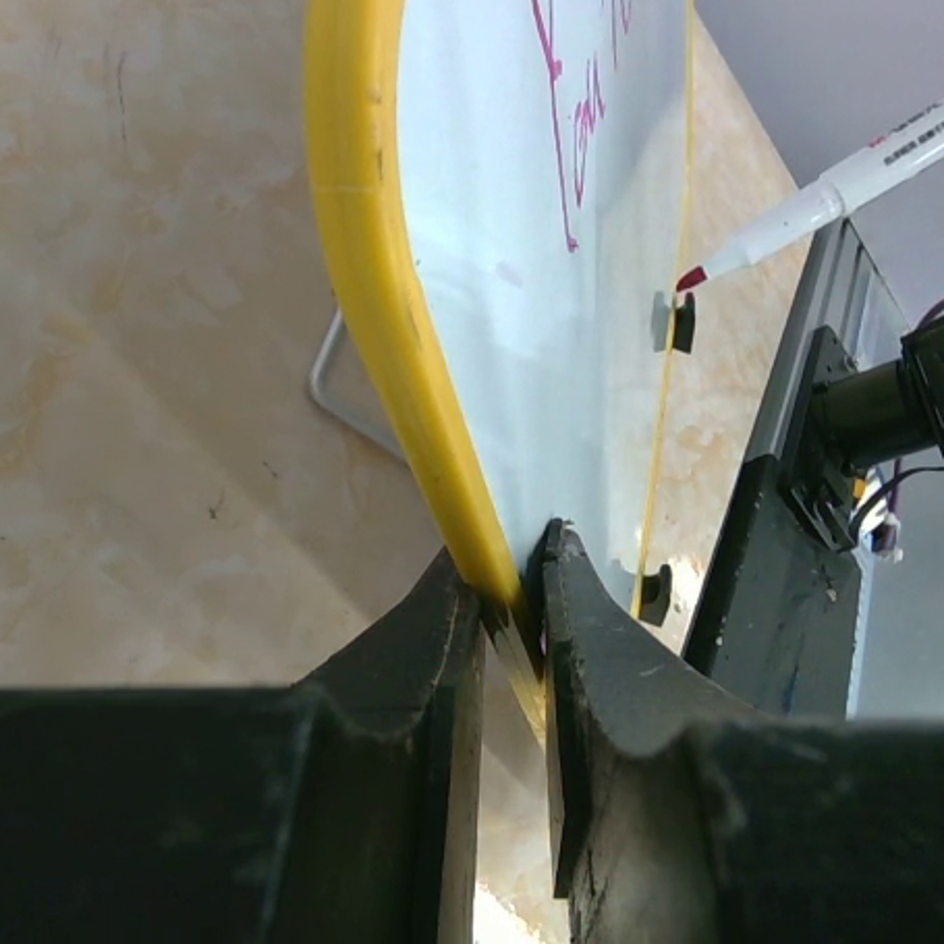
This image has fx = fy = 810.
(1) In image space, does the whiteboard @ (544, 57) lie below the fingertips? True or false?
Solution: false
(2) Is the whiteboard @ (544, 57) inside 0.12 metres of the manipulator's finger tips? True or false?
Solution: true
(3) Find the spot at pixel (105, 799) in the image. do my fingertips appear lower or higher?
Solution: higher
